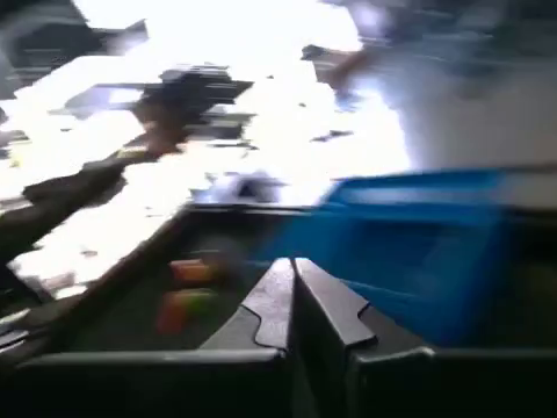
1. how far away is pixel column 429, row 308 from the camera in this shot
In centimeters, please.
Roughly 18.9 cm
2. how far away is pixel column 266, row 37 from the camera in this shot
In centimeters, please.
Roughly 344.3 cm
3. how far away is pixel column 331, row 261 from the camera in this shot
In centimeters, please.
Roughly 33.4 cm
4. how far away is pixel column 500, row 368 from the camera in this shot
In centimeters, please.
Roughly 3.6 cm
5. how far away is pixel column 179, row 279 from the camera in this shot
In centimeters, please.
Roughly 49.2 cm
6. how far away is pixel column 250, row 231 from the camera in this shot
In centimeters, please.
Roughly 51.9 cm
